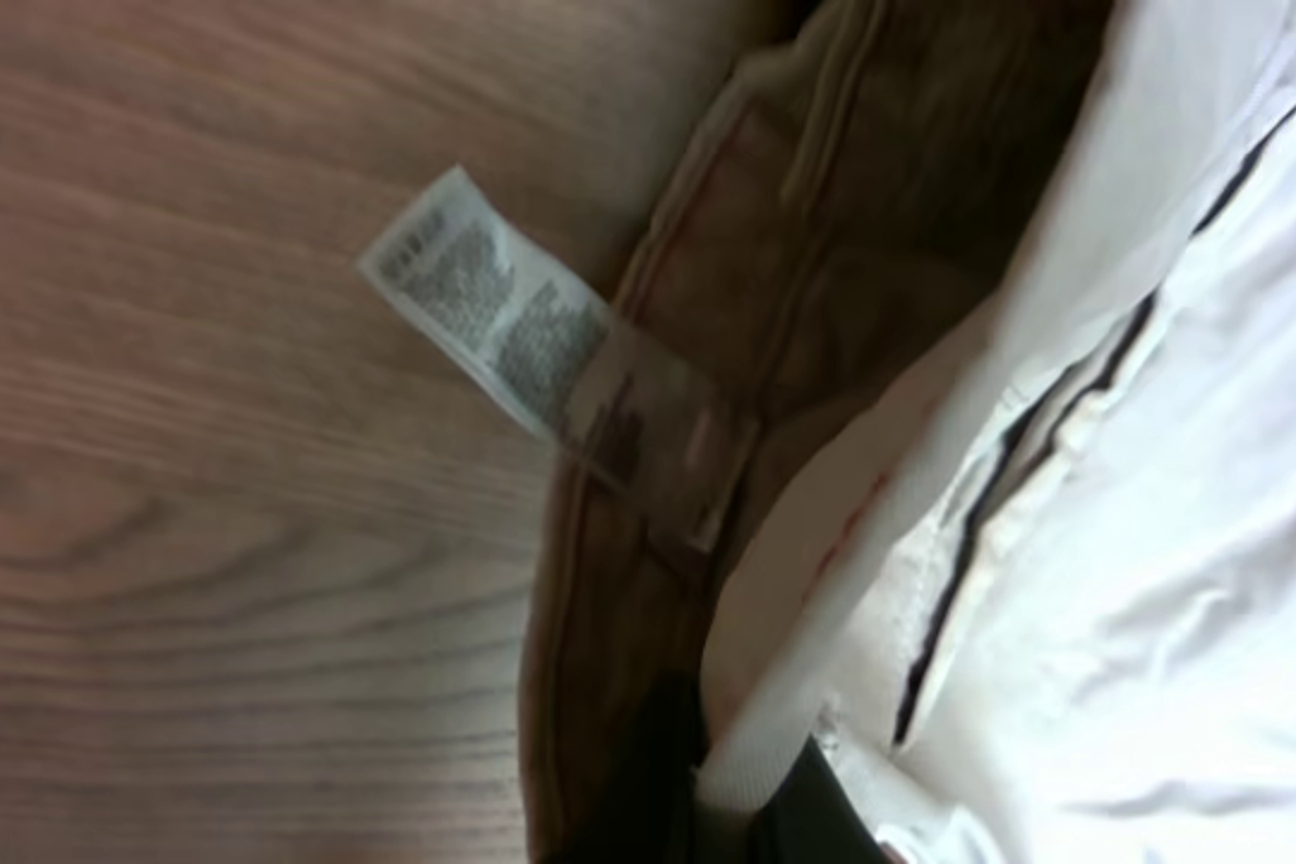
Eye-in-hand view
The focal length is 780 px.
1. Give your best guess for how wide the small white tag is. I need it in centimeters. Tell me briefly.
Close to 3.4 centimetres.
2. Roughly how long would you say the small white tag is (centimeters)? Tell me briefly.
About 9.8 centimetres.
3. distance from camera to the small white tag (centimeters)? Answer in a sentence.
It's 18.2 centimetres away.
